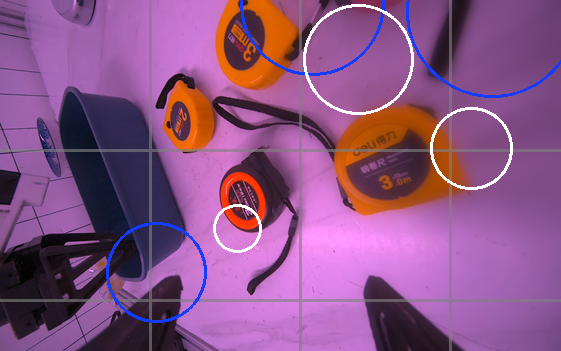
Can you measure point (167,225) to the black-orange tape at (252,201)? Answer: Approximately 15.9 cm
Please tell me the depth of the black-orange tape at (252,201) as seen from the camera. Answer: Approximately 15.5 cm
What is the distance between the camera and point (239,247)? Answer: Approximately 23.0 cm
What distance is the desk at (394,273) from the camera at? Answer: Approximately 14.1 cm
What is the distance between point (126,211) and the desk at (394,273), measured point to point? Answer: Approximately 26.6 cm
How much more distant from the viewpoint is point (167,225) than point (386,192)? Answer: Approximately 14.2 cm
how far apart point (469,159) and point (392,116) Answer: Approximately 5.1 cm
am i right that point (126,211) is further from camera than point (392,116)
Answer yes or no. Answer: Yes
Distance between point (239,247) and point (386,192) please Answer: Approximately 17.3 cm
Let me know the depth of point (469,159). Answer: Approximately 10.7 cm
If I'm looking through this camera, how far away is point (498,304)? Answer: Approximately 11.3 cm
